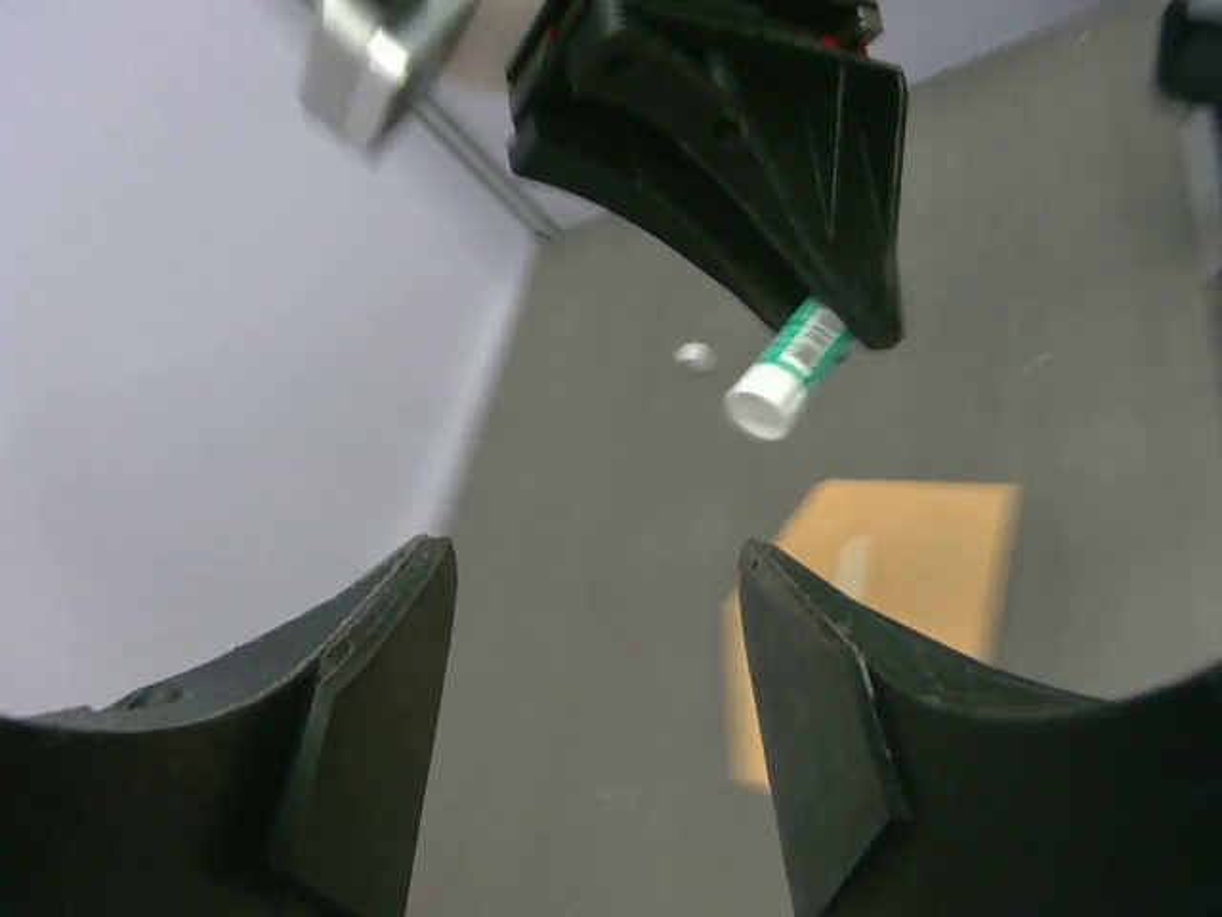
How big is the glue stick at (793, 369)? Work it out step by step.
Physical size ≈ 4.2 cm
Edges: (743, 431), (837, 318)
Apparent size = √((837 - 743)² + (431 - 318)²) = 147 px
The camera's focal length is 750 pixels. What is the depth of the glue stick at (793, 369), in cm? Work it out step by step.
Distance from the camera = focal length · physical size / apparent size = 750 · 4.2 / 147 = 21.4 cm
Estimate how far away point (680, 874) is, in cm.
48.1
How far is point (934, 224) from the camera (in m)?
0.605
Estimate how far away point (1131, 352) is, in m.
0.458
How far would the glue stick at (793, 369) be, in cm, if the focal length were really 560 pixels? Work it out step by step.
Distance from the camera = focal length · physical size / apparent size = 560 · 4.2 / 147 = 16.0 cm
